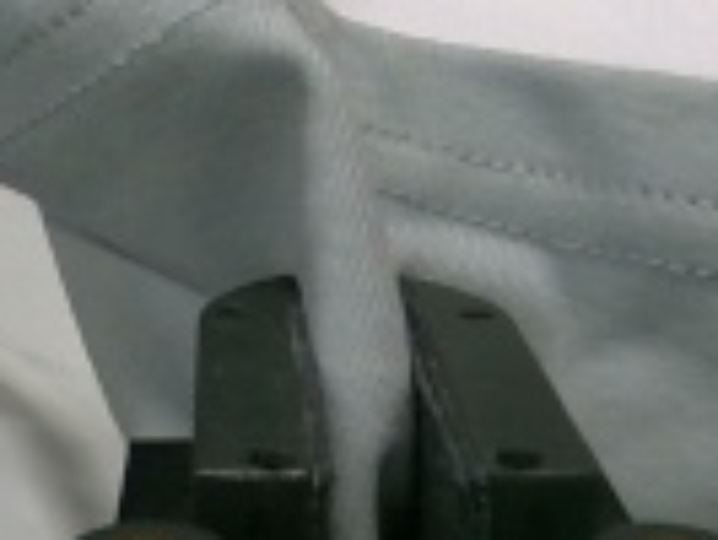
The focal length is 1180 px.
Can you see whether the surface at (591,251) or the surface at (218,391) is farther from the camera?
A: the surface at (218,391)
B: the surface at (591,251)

B: the surface at (591,251)

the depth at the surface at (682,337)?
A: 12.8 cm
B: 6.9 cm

A: 12.8 cm

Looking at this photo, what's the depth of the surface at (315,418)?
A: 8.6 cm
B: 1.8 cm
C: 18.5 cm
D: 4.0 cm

A: 8.6 cm

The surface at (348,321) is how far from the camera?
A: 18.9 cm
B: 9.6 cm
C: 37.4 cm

B: 9.6 cm

